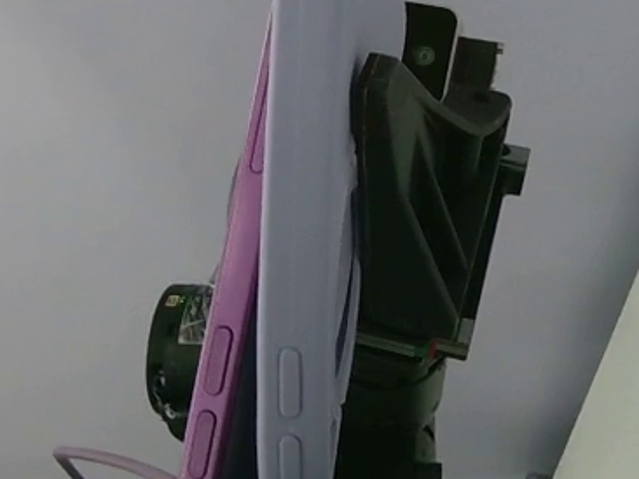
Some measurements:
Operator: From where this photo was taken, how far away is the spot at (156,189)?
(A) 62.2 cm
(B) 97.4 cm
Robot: A
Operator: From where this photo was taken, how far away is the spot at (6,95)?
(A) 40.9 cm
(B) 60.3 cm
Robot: B
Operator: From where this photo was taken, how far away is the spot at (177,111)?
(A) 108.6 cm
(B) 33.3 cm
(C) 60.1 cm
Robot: C
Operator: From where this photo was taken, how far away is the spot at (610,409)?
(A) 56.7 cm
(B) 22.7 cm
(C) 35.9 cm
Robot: A
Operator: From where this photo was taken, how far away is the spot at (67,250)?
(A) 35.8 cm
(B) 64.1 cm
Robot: B
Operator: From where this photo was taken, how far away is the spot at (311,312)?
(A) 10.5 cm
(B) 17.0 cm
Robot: A
